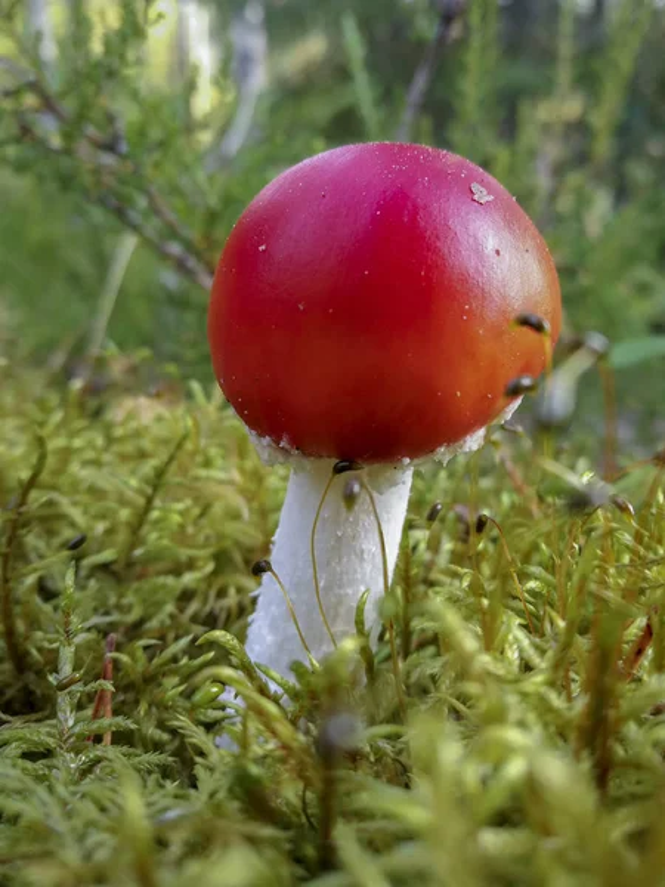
would the mushroom at (368, 359) be more than 0.05 m across
A) No B) Yes
A) No
Would a ruler show the mushroom stalk base as wider than 0.03 m?
A) No B) Yes
A) No
The mushroom at (368, 359) is how far from the camera?
A) 0.096 m B) 0.143 m
A) 0.096 m
What's the depth to the mushroom stalk base?
A) 0.063 m B) 0.217 m C) 0.117 m
C) 0.117 m
